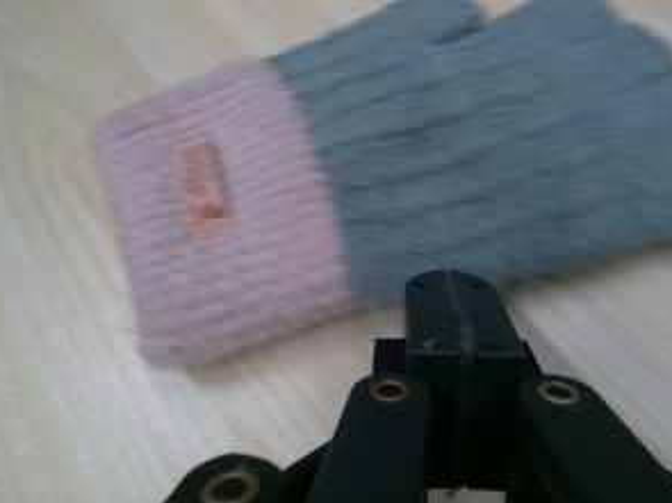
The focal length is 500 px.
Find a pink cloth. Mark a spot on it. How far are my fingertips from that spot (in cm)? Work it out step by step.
Where the fingertips would meet: pixel (434, 310), depth: about 11.2 cm
Pink cloth: pixel (240, 281), depth: about 11.6 cm
Forward = object depth - fingertip depth = 11.6 - 11.2 = 0.4 cm
Right of the fingertips: about -4.5 cm
Down from the fingertips: about -0.7 cm
Straight-line distance = sqrt(forward^2 + right^2 + down^2) = sqrt(0.4^2 + (-4.5)^2 + (-0.7)^2) = 4.6 cm
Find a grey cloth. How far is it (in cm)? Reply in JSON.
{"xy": [529, 149], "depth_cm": 12.0}
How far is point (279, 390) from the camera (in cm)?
11.5
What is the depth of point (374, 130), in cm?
12.4
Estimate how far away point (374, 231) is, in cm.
11.6
